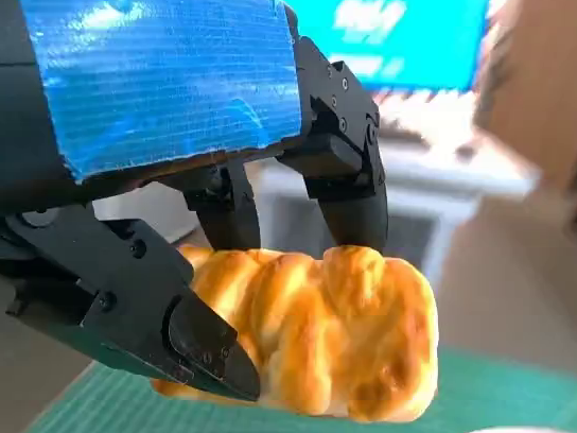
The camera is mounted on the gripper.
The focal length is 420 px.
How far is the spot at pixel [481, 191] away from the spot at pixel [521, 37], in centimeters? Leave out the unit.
200.1

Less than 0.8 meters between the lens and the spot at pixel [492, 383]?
Yep

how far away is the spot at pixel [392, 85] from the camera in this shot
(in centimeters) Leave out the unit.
88.7

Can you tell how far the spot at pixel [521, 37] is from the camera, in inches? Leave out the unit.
90.9

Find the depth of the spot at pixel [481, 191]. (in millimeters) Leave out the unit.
830

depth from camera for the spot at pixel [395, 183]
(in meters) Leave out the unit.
0.869

